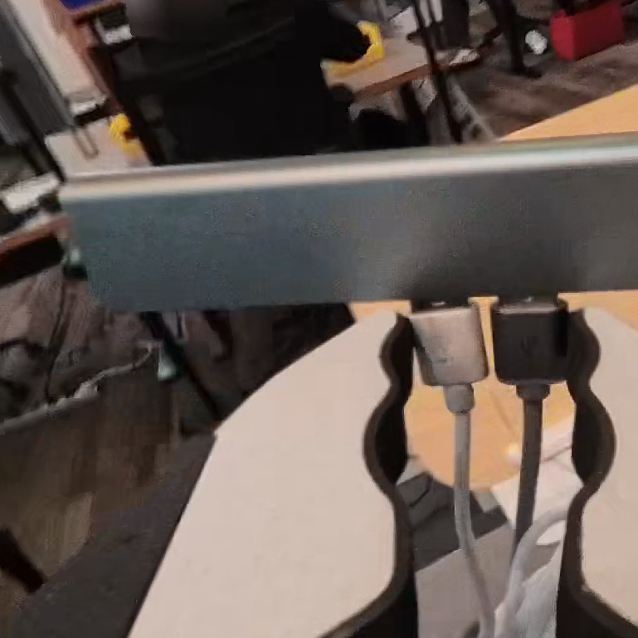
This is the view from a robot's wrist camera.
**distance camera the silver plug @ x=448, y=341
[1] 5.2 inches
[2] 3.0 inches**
[1]

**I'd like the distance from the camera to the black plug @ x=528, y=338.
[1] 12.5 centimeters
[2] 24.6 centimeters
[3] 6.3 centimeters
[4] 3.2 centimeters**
[1]

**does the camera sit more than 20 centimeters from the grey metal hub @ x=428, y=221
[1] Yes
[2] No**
[2]

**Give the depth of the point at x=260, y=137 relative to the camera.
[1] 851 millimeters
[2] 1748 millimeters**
[2]

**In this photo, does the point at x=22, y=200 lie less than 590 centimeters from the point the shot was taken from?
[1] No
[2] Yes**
[2]

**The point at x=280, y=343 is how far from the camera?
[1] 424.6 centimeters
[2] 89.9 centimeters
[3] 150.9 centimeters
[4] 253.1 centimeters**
[4]

